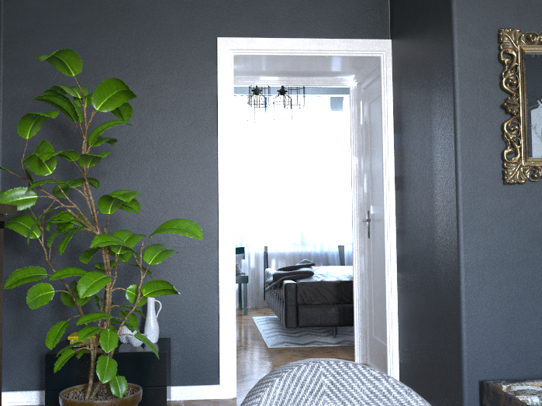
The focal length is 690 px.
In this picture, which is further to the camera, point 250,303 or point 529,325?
point 250,303

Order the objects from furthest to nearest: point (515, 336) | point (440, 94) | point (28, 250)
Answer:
point (28, 250), point (440, 94), point (515, 336)

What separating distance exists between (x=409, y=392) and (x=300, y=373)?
210mm

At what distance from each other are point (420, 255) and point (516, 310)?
707 millimetres

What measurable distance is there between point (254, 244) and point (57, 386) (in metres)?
5.28

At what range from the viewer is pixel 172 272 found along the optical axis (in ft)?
14.2

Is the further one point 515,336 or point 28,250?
point 28,250

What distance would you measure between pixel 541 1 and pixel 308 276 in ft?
11.9

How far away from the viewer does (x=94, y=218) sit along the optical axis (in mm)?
3239

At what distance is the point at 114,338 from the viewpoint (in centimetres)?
313

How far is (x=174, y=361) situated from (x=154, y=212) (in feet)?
3.07

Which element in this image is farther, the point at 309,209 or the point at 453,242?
the point at 309,209

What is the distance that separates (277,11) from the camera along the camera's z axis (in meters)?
4.45

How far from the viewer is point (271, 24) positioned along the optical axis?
4.44 metres

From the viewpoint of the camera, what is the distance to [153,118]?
14.3 ft

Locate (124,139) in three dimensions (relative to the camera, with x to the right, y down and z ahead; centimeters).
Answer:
(-93, -40, 433)

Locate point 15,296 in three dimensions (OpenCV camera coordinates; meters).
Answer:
(-1.57, 0.57, 4.23)

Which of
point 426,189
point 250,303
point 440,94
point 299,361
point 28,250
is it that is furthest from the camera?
point 250,303

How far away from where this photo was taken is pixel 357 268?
17.6ft

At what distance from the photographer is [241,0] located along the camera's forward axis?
4429mm

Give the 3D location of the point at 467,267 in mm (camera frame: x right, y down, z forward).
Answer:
(947, 312, 3340)

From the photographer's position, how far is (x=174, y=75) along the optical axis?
4.37 meters

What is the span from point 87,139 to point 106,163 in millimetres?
940
